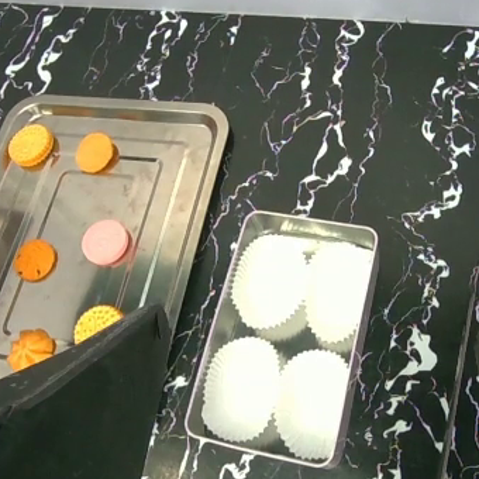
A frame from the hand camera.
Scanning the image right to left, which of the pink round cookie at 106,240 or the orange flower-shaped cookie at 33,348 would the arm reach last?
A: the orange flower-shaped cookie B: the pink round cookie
A
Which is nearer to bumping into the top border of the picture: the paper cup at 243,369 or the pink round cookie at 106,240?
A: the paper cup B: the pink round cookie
B
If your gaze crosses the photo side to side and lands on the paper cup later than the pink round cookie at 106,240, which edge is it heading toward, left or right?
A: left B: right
B
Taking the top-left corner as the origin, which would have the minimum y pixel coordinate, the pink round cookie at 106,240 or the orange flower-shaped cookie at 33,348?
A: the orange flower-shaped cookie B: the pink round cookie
B
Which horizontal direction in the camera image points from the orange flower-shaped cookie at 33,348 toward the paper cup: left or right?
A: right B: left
A
